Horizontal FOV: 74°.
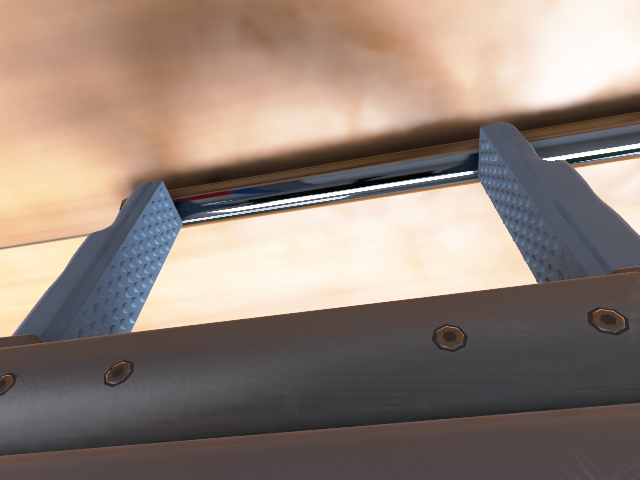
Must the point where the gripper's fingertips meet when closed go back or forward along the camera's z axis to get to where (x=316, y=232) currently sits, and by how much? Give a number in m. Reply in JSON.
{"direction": "forward", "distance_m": 0.035}

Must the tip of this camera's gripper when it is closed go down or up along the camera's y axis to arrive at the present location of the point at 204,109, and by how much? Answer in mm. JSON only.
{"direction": "up", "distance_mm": 25}

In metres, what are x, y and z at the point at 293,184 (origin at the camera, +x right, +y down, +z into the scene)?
(-0.010, -0.021, 0.156)

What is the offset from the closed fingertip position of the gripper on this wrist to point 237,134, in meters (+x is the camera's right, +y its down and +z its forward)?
(-0.031, -0.018, 0.007)

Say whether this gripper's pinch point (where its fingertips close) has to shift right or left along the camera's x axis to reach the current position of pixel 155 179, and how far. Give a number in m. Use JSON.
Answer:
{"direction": "left", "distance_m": 0.066}

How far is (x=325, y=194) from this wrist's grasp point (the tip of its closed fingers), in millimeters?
7

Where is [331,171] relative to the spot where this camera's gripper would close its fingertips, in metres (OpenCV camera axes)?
(0.005, -0.003, 0.004)

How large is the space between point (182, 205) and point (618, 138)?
15.6 centimetres

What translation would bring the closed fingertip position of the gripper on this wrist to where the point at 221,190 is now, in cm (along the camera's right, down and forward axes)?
(-3.7, 0.3, 0.9)

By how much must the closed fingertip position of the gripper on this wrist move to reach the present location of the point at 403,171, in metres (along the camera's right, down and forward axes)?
(0.030, -0.002, -0.001)

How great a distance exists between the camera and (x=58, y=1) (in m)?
0.132

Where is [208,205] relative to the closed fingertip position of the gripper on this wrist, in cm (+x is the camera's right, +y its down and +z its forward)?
(-4.2, 0.9, 0.9)

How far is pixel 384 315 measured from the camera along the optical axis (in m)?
0.065

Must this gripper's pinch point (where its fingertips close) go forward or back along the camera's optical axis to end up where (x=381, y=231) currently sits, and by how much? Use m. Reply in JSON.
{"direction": "forward", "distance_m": 0.034}

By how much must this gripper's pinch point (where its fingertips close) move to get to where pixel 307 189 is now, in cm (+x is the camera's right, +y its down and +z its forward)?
(-0.4, 0.3, 0.4)

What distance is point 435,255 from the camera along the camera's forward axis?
193mm

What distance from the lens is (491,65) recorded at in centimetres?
14.2

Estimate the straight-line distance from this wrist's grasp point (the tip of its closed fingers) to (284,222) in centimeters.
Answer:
3.8
